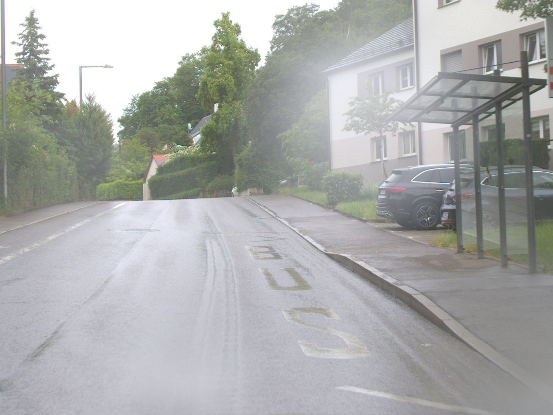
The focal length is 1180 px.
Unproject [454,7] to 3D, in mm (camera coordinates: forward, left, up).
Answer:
(41440, -6230, 6942)

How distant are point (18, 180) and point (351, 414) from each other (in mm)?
34547

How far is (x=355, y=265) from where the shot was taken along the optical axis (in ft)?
67.6

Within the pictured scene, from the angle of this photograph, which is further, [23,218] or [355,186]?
[355,186]

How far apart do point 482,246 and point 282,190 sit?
5253cm

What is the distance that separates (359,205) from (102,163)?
103 ft

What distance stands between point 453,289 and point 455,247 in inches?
337

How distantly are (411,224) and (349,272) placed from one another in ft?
40.7

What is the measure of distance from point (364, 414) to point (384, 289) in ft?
28.6

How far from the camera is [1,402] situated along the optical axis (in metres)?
8.19

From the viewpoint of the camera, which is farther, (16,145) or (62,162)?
(62,162)

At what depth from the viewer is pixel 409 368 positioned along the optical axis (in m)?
9.90

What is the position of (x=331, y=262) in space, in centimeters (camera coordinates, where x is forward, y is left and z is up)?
(2139, -99, -98)

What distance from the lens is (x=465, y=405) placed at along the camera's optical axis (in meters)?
8.17

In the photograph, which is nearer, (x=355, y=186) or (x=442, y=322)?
(x=442, y=322)

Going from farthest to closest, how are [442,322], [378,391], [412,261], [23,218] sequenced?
[23,218], [412,261], [442,322], [378,391]

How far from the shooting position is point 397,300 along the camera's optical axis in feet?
49.6

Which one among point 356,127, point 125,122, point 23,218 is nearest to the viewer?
point 23,218

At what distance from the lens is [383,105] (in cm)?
4605

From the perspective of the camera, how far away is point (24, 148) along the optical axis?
4123 centimetres

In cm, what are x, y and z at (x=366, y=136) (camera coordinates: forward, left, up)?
(5262, -402, 314)

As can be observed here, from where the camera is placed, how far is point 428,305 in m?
13.6

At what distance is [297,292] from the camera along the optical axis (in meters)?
15.5
